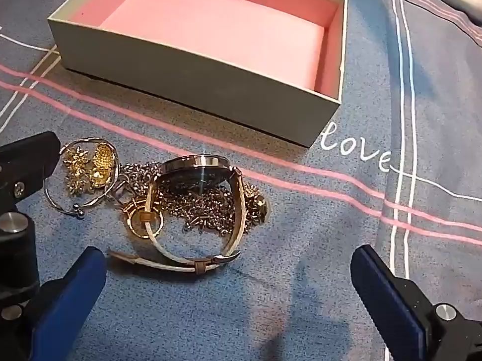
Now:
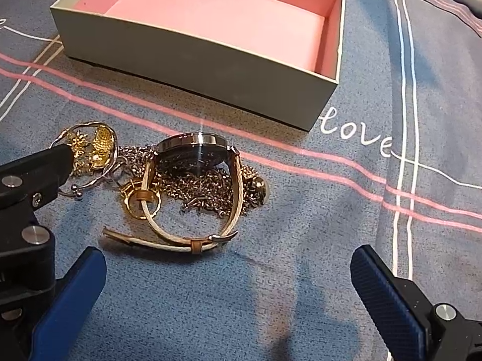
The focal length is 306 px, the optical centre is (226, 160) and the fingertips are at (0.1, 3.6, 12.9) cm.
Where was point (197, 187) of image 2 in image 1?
[199, 205]
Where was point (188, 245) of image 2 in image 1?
[192, 265]
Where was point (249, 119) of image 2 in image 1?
[250, 135]
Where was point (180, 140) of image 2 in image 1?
[183, 162]
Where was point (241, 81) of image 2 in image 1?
[242, 98]
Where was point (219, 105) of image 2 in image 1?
[219, 121]
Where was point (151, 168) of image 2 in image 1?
[154, 190]
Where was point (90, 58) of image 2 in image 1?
[89, 70]
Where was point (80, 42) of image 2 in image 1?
[78, 55]
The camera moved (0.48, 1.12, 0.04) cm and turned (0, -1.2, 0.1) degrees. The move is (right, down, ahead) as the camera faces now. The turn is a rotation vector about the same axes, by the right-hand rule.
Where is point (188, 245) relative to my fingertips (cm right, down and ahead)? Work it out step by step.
Match in image 1: (192, 265)
Lens distortion: too large to triangulate
Depth: about 14.5 cm
Right of the camera: about -1.9 cm
Down from the camera: about 4.2 cm
Offset = (right, down, depth) - fingertips = (-1.9, 4.2, 14.5) - (0.1, 3.6, 12.9) = (-2.0, 0.6, 1.6) cm
Would the fingertips close on that exact spot? maybe
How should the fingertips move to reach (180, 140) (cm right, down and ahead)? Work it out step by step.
Match in image 1: (183, 162)
Lens distortion: small
Without the rotation = (183, 162) rotated by (0, 1.2, -0.1) degrees = (190, 162)
Disparity in y = 162 - 140 = 22 px
Pixels from centre = 162 - 160 = 2 px
Depth = (focal length * move down - pixels from centre * move ahead) / disparity = (306 * 1.12 - 2 * 0.04) / 22 = (342.72 - 0.08) / 22 = 342.64 / 22 = 15.6 cm
Right of the camera = (x - centre x) * depth / focal length = (180 - 226) * 15.6 / 306 = -2.3 cm
Down from the camera = (y - centre y) * depth / focal length = (140 - 160) * 15.6 / 306 = -1.0 cm
Offset = (right, down, depth) - fingertips = (-2.3, -1.0, 15.6) - (0.1, 3.6, 12.9) = (-2.4, -4.6, 2.7) cm
Would the fingertips close on that exact spot? no
